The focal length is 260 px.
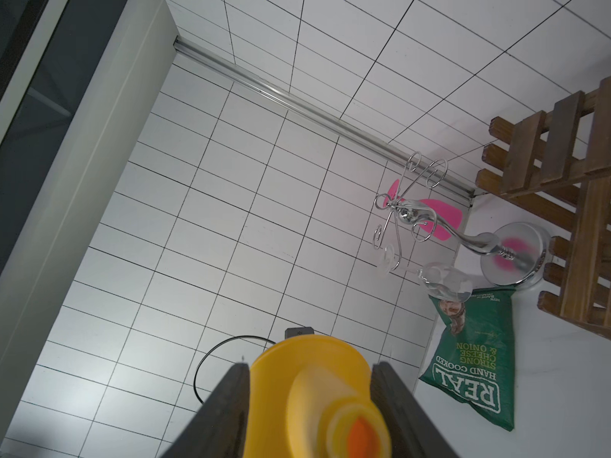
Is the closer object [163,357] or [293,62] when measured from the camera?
[293,62]

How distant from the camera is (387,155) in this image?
2.559 ft

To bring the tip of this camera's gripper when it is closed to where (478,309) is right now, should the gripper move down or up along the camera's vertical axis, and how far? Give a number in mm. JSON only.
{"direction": "down", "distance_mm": 111}

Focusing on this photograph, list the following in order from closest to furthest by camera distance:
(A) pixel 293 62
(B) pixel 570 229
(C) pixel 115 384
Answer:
(B) pixel 570 229 → (A) pixel 293 62 → (C) pixel 115 384

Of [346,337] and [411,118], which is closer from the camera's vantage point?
[411,118]

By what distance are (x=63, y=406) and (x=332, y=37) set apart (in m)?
0.98

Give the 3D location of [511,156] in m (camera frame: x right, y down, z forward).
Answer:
(0.268, -0.088, 0.329)

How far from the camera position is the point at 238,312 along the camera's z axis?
2.302 feet

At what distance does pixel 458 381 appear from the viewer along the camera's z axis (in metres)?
0.54

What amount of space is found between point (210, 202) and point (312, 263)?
1.070ft

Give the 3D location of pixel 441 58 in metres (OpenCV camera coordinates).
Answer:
(0.236, -0.275, 0.440)

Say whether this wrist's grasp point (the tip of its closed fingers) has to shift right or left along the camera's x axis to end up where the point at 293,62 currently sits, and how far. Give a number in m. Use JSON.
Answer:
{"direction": "left", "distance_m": 0.031}

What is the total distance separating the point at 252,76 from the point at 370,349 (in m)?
0.81

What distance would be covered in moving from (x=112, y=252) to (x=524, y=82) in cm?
92.7

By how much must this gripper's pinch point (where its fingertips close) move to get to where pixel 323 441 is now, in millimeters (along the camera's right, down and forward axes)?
(5, 29, 8)

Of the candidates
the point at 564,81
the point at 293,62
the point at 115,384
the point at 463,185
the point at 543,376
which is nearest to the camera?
the point at 564,81

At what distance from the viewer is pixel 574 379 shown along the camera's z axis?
0.40m

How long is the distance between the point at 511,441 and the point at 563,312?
0.29 metres

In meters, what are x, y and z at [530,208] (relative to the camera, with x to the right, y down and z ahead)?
(0.302, -0.025, 0.338)

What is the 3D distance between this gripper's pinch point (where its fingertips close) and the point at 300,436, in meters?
0.04

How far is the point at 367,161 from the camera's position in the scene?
0.79 metres

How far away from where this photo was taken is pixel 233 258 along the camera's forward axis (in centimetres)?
70.7

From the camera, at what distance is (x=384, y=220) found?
0.79 metres

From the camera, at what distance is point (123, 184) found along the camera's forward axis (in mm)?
666

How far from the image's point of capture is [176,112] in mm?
698

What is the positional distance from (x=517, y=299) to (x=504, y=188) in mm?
342

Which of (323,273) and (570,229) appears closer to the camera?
(570,229)
